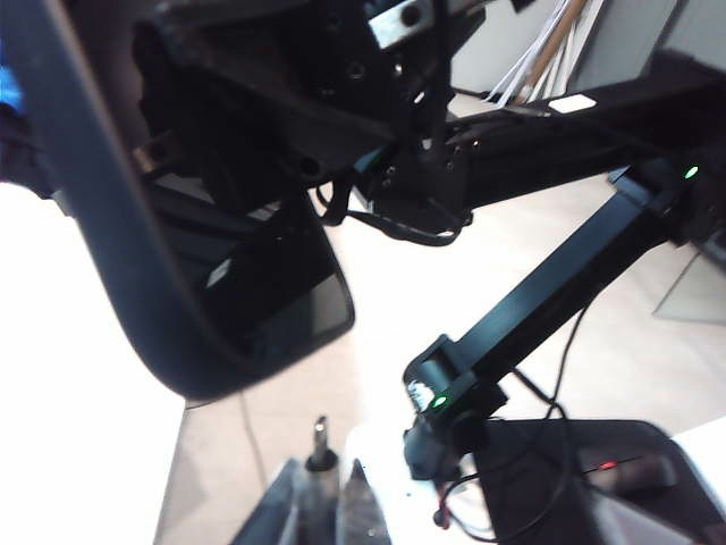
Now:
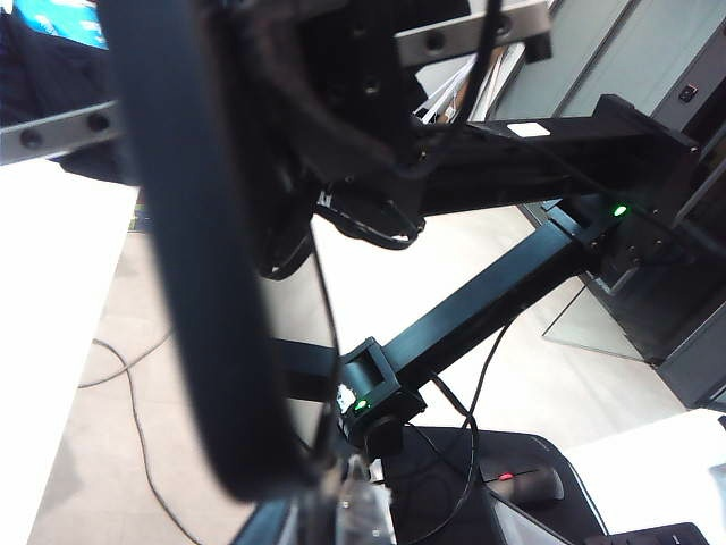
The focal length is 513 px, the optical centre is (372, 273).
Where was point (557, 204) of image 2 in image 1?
[624, 174]
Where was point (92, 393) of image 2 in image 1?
[208, 411]
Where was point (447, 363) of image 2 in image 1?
[525, 353]
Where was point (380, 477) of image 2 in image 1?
[472, 472]
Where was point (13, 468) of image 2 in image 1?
[132, 481]
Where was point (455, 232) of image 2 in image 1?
[542, 216]
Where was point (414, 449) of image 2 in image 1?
[505, 442]
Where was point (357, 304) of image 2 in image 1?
[446, 303]
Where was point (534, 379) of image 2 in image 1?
[648, 362]
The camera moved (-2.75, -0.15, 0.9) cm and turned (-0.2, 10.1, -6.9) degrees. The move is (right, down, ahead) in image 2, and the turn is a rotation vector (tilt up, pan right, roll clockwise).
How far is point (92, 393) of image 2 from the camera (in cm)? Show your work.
Match in image 1: (208, 411)
Lens distortion: small
With the camera's turn undone = (208, 411) rotated by (0.2, -10.1, 6.9) degrees = (84, 392)
Parallax in x = 84 − 92 = -8 px, too small to triangulate
Estimated depth ≈ 135.6 cm
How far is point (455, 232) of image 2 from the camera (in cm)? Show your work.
Match in image 1: (542, 216)
Lens distortion: small
With the camera's turn undone = (542, 216) rotated by (0.2, -10.1, 6.9) degrees = (452, 231)
Parallax in x = 452 − 455 = -3 px, too small to triangulate
Estimated depth ≈ 352.9 cm
